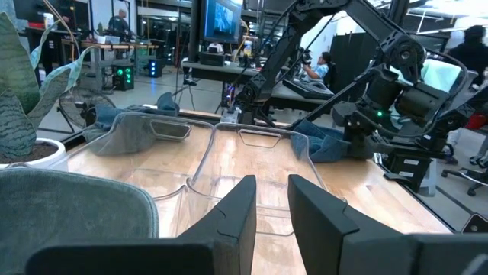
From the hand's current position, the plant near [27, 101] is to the left.
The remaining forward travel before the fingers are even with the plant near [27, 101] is 19.9cm.
